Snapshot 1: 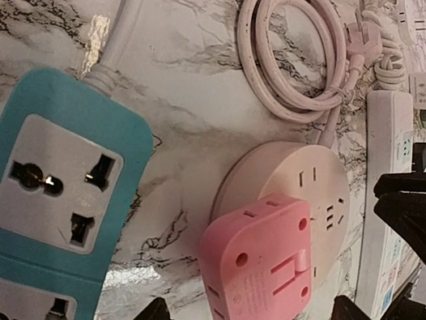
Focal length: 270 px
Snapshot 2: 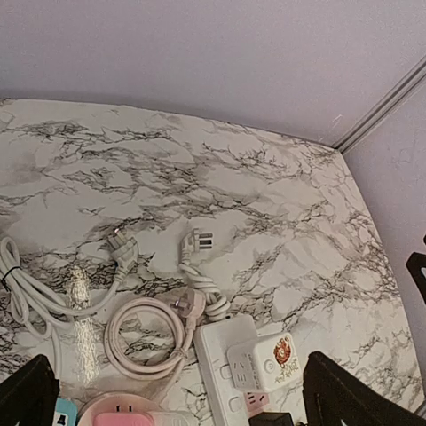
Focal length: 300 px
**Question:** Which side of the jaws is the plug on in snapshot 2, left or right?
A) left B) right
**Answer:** A) left

